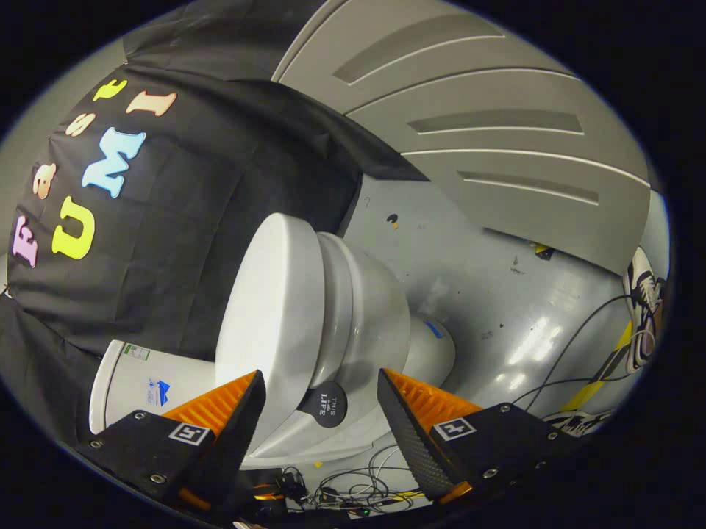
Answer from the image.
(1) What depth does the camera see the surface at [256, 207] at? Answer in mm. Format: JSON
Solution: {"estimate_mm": 1012}
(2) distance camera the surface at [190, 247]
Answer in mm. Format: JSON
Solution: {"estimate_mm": 876}
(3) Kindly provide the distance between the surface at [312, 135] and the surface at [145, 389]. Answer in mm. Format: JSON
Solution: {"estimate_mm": 1321}
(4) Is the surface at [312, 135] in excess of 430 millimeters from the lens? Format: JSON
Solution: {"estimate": true}
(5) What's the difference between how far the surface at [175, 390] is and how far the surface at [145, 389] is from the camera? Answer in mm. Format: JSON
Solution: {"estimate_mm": 57}
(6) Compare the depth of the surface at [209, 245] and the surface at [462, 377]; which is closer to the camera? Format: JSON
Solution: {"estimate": "surface at [462, 377]"}
